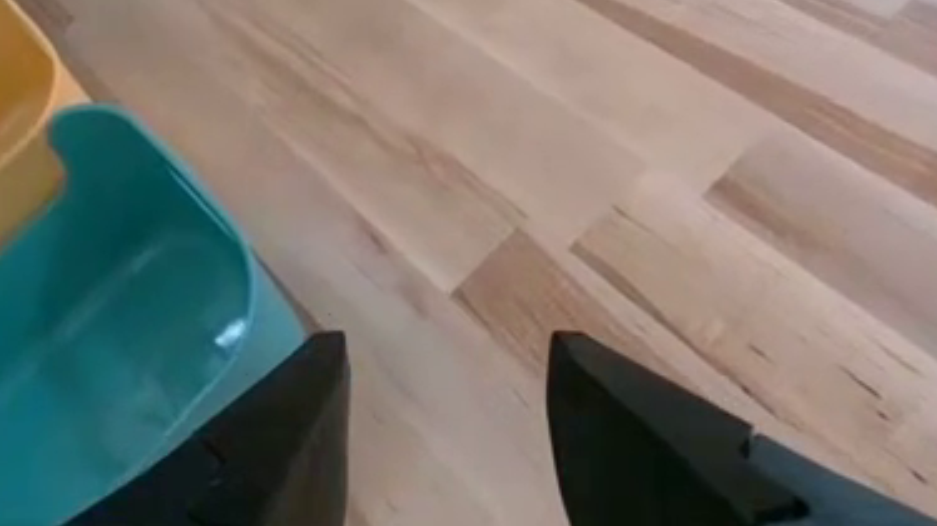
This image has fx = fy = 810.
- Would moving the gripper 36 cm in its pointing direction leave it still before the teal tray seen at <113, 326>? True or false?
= False
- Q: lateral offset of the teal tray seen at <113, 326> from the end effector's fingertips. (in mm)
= 131 to the left
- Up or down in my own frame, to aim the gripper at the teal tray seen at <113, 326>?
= down
